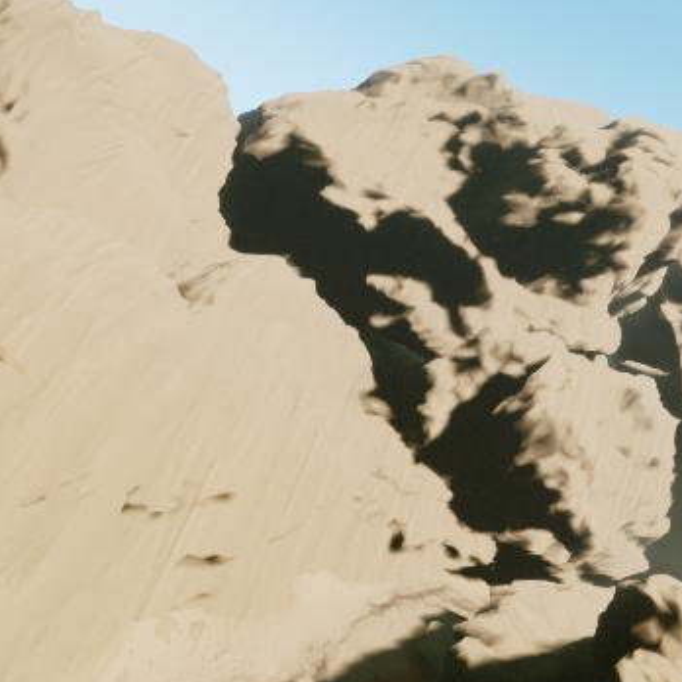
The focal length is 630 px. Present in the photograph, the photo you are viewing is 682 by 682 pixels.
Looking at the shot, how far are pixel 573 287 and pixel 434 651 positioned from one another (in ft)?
90.7

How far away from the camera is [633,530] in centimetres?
4829

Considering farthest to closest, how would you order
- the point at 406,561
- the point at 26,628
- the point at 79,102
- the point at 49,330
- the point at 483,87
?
the point at 483,87 → the point at 406,561 → the point at 79,102 → the point at 49,330 → the point at 26,628

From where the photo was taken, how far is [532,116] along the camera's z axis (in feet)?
175

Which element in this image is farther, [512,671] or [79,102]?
[79,102]

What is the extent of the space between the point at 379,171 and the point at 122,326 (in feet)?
104

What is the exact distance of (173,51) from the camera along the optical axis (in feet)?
165

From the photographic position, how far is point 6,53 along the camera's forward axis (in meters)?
34.7

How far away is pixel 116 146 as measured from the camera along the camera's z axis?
36.3 metres

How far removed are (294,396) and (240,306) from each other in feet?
25.3

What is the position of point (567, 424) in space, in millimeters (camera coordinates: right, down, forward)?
(15609, 5495, 42783)

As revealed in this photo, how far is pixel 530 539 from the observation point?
44.1 meters

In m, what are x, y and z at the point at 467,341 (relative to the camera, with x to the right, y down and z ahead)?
(9.25, -0.13, 44.99)

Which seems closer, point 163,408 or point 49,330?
point 49,330

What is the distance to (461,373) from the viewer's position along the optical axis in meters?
44.3

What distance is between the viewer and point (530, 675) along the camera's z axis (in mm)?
23048

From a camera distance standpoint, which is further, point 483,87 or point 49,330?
point 483,87

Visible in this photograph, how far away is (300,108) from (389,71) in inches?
512

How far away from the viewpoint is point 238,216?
5384cm

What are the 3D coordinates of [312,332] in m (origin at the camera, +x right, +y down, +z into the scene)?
(-1.73, -0.85, 42.91)

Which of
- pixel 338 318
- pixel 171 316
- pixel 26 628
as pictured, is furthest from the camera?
pixel 338 318

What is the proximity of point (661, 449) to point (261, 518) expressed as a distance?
1304 inches

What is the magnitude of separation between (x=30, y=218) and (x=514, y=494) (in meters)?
34.7
